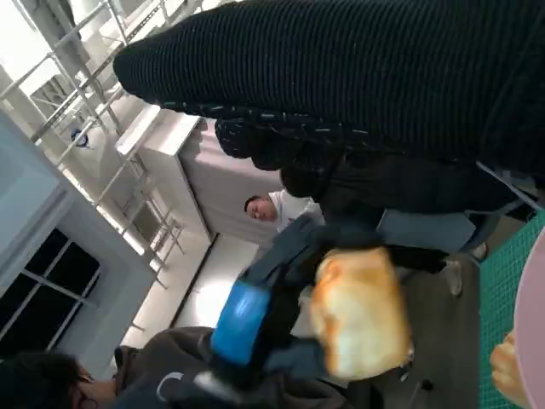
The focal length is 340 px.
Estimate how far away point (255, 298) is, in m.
0.212
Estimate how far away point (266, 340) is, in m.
0.220
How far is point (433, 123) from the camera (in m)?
0.062
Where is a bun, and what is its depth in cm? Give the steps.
Position in the image: (358, 319)
Endpoints: (312, 323), (402, 301)
Apparent size = √((402 − 312)² + (323 − 301)²) = 93 px
Actual size ≈ 4.8 cm
Distance = focal length × actual size ÷ apparent size = 340 × 4.8 ÷ 93 = 17.5 cm
